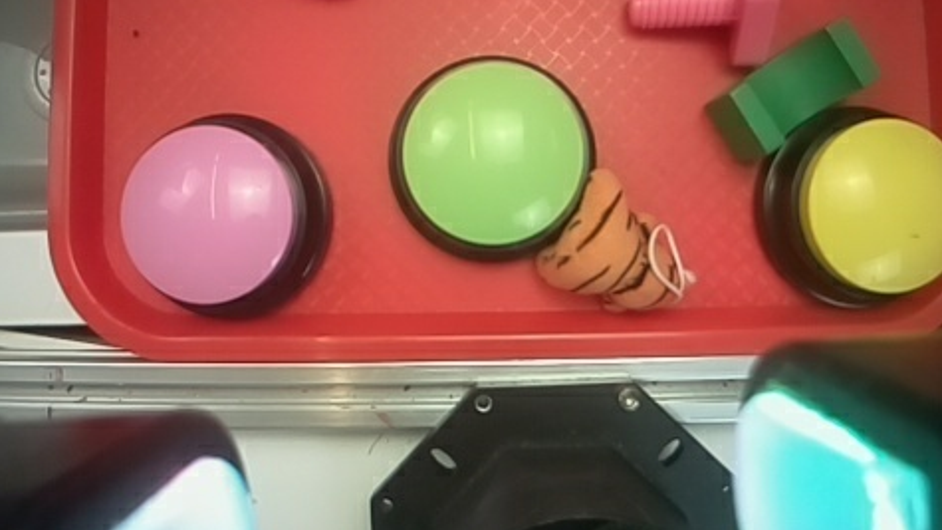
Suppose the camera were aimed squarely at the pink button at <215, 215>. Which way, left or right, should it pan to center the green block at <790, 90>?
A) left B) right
B

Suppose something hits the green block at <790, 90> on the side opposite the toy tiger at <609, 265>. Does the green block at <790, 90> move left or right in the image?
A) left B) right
A

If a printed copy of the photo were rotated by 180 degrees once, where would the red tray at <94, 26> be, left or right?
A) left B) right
B

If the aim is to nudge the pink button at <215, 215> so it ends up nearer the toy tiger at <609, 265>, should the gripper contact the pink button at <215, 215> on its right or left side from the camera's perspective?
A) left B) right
A

